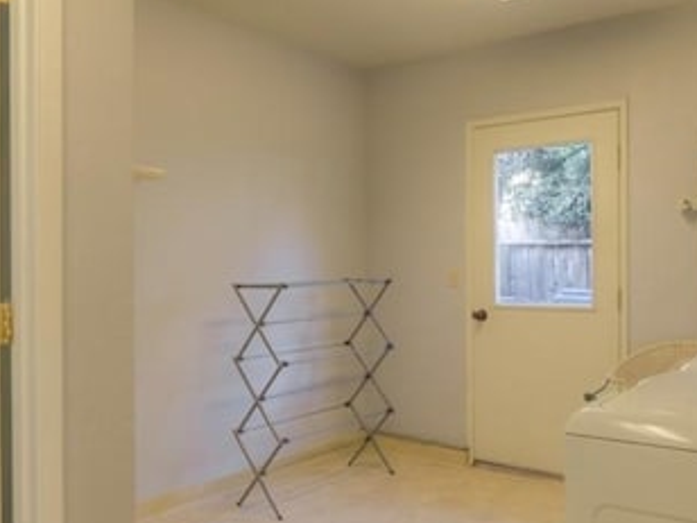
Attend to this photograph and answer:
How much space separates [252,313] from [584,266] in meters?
1.95

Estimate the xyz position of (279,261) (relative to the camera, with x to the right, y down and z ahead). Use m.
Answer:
(-0.40, 0.00, 4.23)

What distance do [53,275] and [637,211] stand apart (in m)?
3.04

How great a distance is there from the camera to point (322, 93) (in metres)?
4.56

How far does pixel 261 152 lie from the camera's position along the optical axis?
4157 mm

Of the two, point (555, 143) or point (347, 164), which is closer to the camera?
point (555, 143)

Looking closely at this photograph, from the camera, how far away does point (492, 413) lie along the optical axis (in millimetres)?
4144

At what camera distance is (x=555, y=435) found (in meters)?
3.87

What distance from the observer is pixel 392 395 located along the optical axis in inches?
185

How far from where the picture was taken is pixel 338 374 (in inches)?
180

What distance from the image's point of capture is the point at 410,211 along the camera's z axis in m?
4.62

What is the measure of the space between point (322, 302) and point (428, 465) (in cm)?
125

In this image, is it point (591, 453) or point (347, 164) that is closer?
point (591, 453)

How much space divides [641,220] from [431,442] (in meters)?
1.99

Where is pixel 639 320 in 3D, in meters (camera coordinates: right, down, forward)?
(1.61, 0.32, 3.59)

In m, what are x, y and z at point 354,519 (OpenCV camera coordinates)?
(0.04, 1.28, 3.35)

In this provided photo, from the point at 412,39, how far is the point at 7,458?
3.30 metres

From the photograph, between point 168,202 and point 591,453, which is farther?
point 168,202

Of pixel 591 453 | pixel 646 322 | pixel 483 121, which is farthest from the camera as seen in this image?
pixel 483 121

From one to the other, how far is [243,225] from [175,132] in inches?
25.1

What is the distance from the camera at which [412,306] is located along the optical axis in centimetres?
459

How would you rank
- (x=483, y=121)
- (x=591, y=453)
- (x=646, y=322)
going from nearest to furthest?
(x=591, y=453), (x=646, y=322), (x=483, y=121)

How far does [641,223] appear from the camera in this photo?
11.8ft
